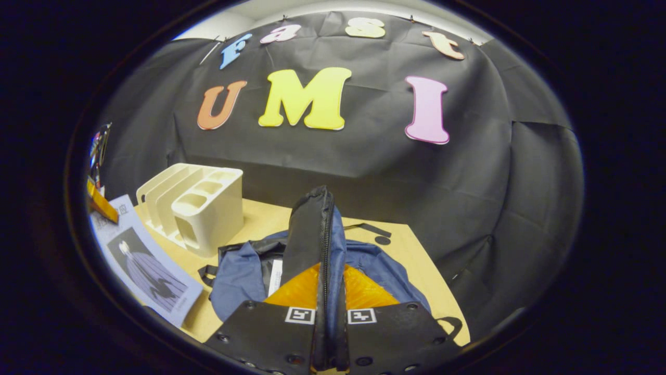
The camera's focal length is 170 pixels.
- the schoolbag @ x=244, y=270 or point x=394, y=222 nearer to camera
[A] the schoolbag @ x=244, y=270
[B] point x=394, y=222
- A
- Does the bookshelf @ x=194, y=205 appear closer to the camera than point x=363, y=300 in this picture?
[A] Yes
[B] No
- B
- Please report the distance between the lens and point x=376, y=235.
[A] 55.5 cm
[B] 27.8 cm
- A
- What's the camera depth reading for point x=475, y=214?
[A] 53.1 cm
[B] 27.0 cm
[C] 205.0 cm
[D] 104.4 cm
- A
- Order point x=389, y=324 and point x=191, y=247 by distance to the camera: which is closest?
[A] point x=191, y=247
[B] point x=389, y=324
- B
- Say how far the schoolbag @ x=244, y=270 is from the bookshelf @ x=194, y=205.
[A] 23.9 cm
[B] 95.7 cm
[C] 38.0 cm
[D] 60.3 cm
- A
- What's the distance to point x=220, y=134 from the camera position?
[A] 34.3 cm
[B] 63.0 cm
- B
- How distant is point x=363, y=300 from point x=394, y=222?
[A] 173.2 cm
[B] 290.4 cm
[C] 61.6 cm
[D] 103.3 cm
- C
